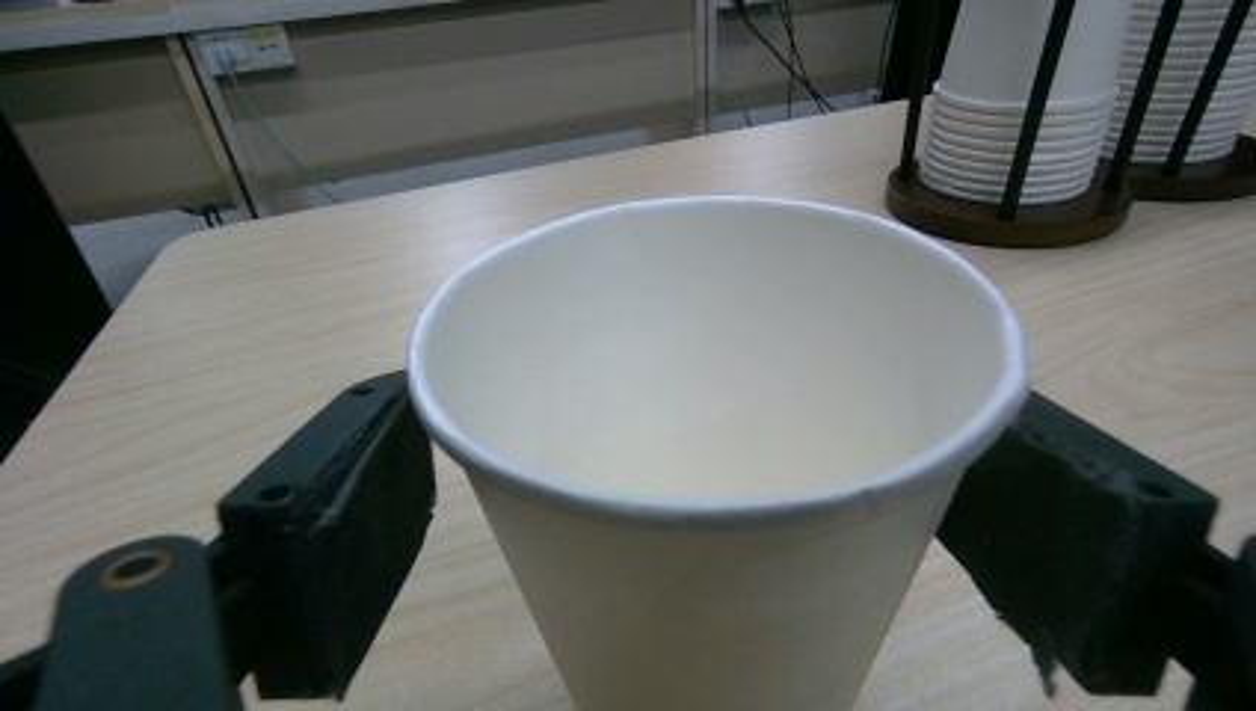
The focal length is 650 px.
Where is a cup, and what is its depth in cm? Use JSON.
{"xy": [718, 371], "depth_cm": 10.7}
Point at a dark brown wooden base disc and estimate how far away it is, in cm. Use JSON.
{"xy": [1064, 223], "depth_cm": 27.7}
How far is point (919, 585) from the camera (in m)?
0.147
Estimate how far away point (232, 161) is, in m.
1.419
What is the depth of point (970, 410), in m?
0.068
